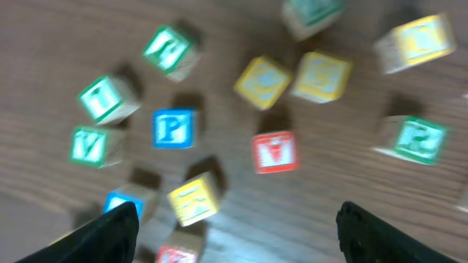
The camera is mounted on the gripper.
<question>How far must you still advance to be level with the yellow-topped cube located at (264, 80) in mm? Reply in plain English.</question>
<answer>The yellow-topped cube located at (264, 80) is 109 mm ahead.</answer>
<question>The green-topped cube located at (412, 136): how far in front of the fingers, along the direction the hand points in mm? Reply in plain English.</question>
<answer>Approx. 83 mm.</answer>
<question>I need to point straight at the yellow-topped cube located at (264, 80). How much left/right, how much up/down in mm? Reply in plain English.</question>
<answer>The offset is 22 mm to the right and 27 mm up.</answer>
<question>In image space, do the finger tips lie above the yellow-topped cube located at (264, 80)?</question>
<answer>No.</answer>
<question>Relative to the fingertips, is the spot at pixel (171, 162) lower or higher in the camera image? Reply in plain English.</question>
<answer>In the camera image, the spot at pixel (171, 162) appears higher than the fingertips.</answer>
